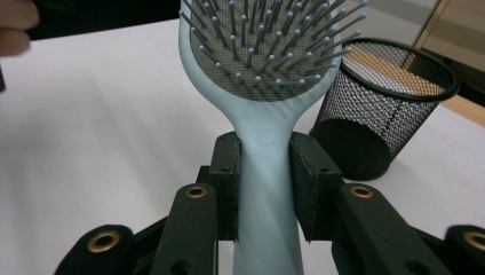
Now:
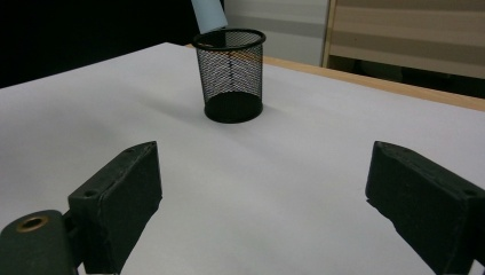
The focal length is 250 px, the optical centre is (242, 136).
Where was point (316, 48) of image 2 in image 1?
[409, 36]
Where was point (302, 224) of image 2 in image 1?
out of view
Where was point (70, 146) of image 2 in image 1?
[137, 156]
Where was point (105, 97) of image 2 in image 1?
[181, 81]
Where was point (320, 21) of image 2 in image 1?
[429, 3]
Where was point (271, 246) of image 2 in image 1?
out of view
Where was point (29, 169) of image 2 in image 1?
[87, 185]
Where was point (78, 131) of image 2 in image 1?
[147, 131]
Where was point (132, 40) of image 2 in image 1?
out of view
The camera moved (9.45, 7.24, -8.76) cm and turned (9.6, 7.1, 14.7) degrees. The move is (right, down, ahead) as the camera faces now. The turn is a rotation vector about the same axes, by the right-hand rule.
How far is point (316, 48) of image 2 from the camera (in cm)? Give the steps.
Same point in image 1: (409, 36)
Lens distortion: small
With the camera's turn undone = (409, 36) rotated by (-9.6, -7.1, -14.7) degrees = (338, 56)
Disparity in x = 338 − 316 = 22 px
Pixels from centre = 338 − 242 = 96 px
Depth = (focal length × move right − pixels from centre × move ahead) ÷ disparity = (250 × 9.45 − 96 × (-8.76)) ÷ 22 = (2362.5 − (-840.96)) ÷ 22 = 3203.46 ÷ 22 = 145.6 cm
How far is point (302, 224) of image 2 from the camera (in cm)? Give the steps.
Same point in image 1: out of view, so can't triangulate
Estimated depth ≈ 19.5 cm
